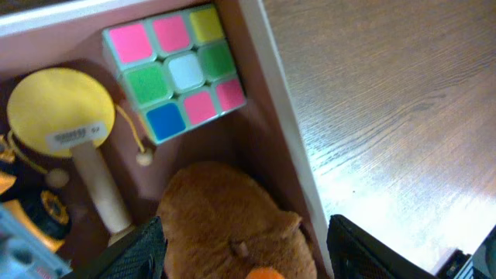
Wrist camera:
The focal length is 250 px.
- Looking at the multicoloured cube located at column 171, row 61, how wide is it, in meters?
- 0.056 m.
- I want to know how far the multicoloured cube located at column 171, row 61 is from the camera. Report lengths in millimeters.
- 123 mm.
